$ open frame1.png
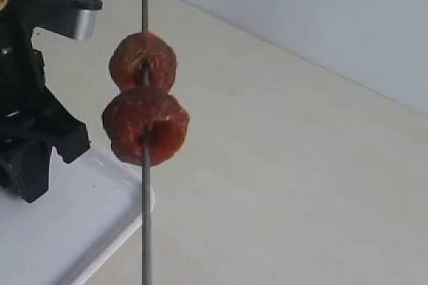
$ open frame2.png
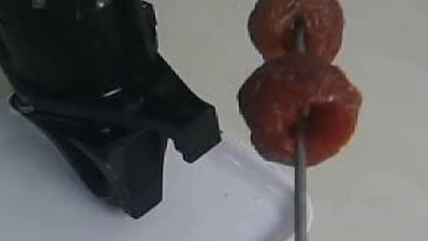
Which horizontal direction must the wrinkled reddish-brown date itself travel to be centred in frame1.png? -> right
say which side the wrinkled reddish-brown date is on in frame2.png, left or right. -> right
